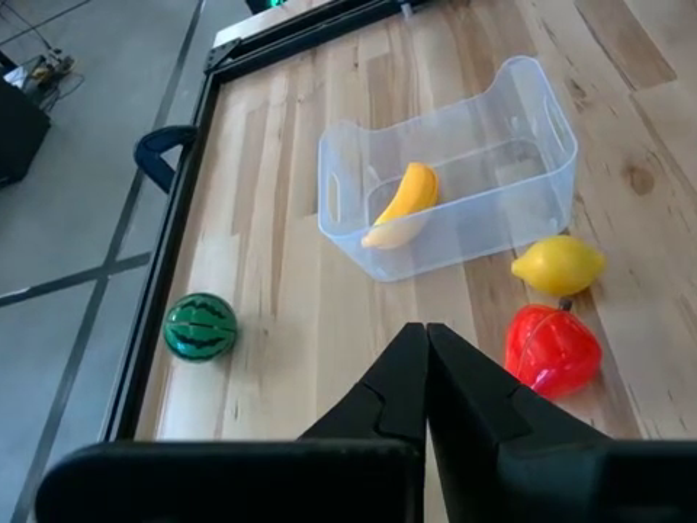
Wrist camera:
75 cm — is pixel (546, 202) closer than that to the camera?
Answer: yes
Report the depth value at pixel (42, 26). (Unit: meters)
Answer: ~4.562 m
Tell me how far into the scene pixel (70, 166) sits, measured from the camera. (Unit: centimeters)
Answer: ~305.5 cm
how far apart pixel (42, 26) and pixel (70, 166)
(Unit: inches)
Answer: ~95.5 in
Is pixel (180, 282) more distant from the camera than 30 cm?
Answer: yes
